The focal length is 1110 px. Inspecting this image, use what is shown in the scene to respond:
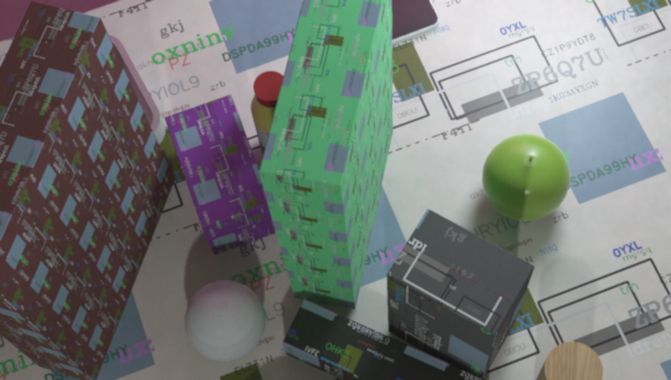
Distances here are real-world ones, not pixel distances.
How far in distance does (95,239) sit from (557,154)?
41.5 cm

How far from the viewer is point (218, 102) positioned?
1.03 metres

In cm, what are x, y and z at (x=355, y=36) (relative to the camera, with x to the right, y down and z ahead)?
(1.5, -11.1, 80.3)

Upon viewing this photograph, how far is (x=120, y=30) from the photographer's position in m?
1.16

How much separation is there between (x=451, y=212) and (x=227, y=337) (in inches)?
9.88

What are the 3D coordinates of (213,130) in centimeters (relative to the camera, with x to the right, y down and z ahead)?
(-11.3, -5.5, 102.4)

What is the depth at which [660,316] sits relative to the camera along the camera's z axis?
101.1 cm

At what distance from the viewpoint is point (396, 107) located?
3.631 ft

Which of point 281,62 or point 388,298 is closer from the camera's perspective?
point 388,298

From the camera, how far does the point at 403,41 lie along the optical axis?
113.5 centimetres

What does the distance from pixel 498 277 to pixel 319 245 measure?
14.3 cm

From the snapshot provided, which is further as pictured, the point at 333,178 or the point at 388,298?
the point at 388,298

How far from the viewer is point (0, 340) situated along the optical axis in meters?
1.03

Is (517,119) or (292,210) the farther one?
(517,119)

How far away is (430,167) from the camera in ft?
3.54

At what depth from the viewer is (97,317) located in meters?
0.97

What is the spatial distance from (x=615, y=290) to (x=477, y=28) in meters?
0.30
